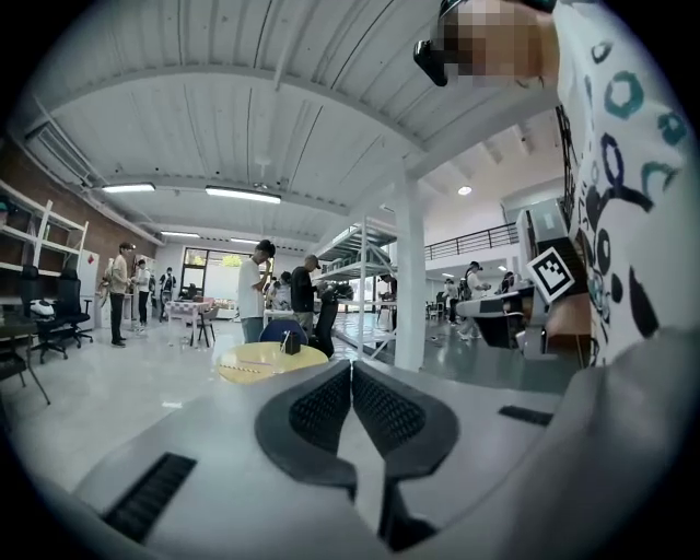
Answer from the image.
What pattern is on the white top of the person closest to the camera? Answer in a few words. Panda print with teal rings
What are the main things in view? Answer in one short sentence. A gripper, several people, tables, office chairs, shelves, a staircase and ceiling lights are in view.
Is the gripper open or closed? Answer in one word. Closed
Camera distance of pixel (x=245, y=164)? around 1.97 m
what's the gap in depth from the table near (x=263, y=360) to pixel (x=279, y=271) around 4.87 m
